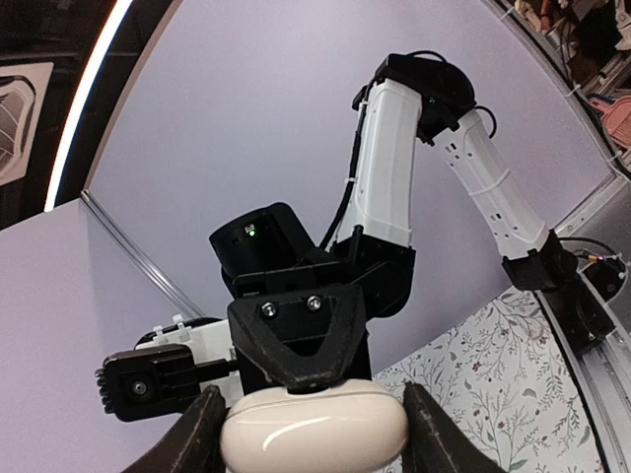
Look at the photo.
What's the camera's distance to the point at column 489, row 362?
A) 23.3 cm B) 47.9 cm
-> B
Seen from the camera, which is farther off, the point at column 79, row 60 or the point at column 431, row 99?
A) the point at column 79, row 60 B) the point at column 431, row 99
-> A
The point at column 298, row 449 vs the point at column 254, row 149, which is nearer the lens?
A) the point at column 254, row 149 B) the point at column 298, row 449
-> B
